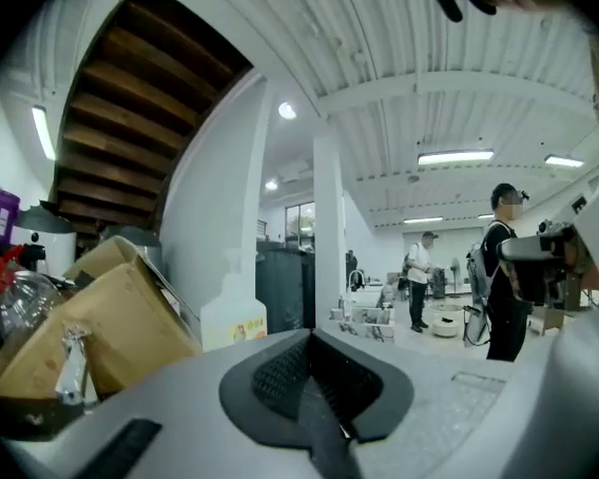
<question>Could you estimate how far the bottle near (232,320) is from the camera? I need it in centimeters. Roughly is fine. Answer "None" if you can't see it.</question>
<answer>21</answer>
